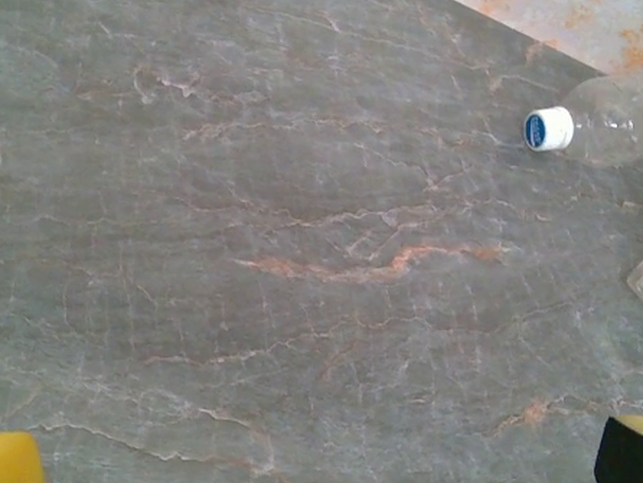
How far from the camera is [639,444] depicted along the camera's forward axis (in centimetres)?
8.1

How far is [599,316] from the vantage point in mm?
372

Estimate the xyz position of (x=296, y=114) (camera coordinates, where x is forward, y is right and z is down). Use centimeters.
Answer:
(35.9, -1.6, -8.1)

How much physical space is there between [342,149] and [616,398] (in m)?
0.226

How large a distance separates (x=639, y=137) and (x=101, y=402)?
39.2 cm

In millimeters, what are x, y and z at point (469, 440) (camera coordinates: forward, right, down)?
(296, 77, 103)

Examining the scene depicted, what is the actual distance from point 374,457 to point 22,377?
16.3 centimetres

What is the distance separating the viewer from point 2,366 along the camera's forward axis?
0.234m

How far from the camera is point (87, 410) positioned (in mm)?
238

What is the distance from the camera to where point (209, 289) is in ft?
0.931

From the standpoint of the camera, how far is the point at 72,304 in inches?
10.09

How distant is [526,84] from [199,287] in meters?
0.332

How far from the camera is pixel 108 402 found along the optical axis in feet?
0.796

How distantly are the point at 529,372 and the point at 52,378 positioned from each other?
253mm

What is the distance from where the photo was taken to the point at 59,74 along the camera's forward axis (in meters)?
0.311

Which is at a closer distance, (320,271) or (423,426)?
(423,426)

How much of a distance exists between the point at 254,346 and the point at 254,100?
15.9cm

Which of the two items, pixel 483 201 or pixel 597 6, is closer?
pixel 483 201

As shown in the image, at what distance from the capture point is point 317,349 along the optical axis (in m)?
0.289

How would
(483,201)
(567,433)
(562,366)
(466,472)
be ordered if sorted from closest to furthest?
1. (466,472)
2. (567,433)
3. (562,366)
4. (483,201)

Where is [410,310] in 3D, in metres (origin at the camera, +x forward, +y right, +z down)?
(0.321, 0.050, 0.039)

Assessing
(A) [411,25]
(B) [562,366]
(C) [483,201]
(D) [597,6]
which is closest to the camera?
(B) [562,366]

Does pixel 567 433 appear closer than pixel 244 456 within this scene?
No
